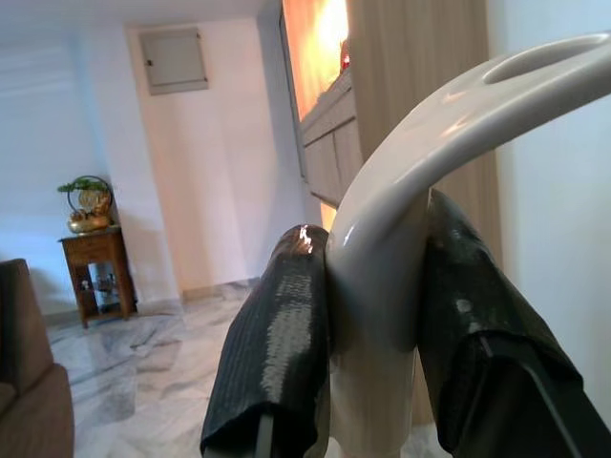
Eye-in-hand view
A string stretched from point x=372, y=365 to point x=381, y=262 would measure 1in.
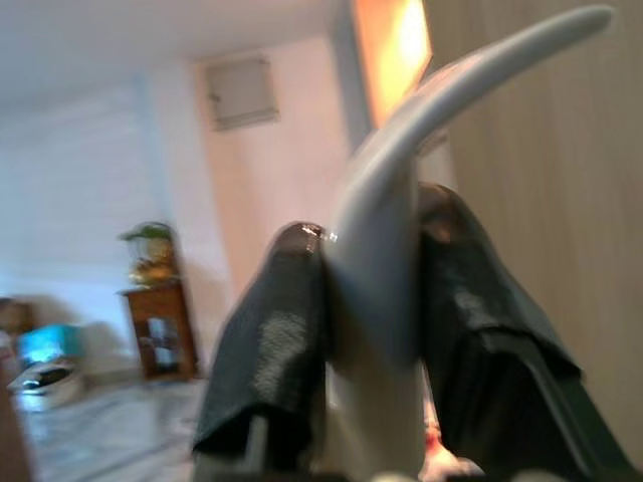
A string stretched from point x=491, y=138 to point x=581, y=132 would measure 7in.
